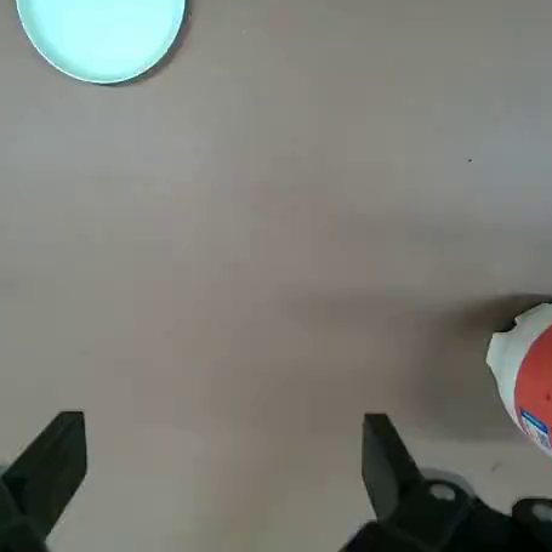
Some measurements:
| hand-cam up/down offset from the gripper's centerline to the label at [534, 427] | 15 cm down. |
| the label at [534, 427] left-right offset from the fingertips | 29 cm right. |
| camera range to the label at [534, 427] | 47 cm. |
